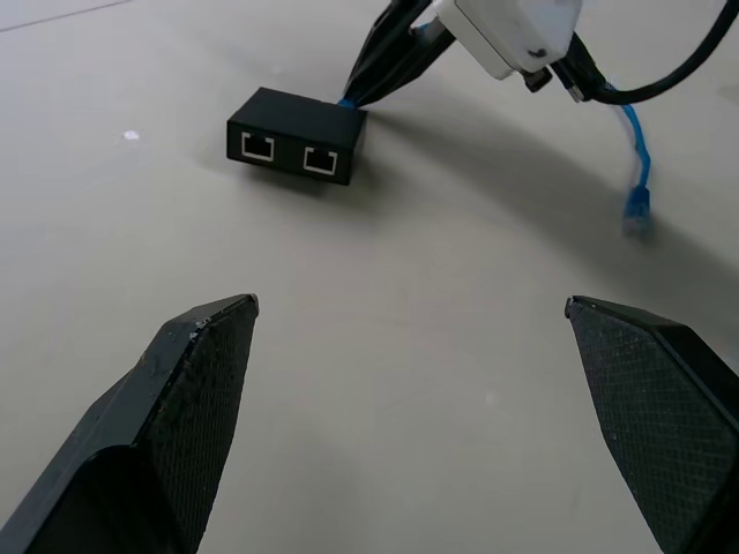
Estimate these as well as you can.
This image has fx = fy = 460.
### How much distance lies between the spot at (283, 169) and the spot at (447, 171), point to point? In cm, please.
8.6

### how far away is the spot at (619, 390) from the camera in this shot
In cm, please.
8.0

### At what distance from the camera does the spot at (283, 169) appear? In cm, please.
20.6

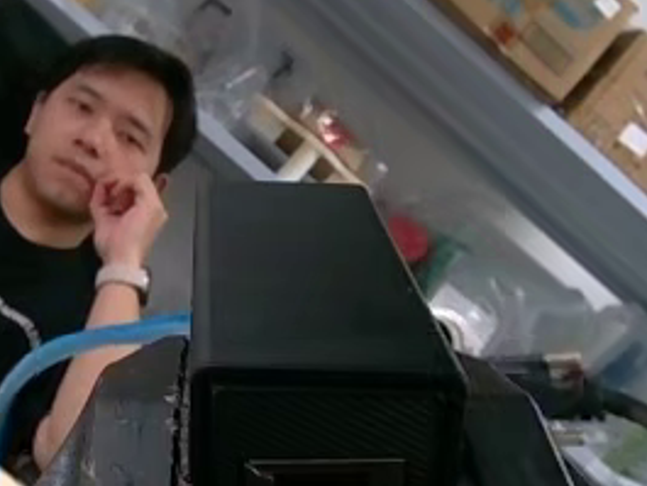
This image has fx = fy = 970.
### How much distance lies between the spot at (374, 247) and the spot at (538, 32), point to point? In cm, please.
162.5

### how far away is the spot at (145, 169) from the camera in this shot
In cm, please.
116.8

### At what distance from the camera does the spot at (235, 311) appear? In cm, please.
7.8

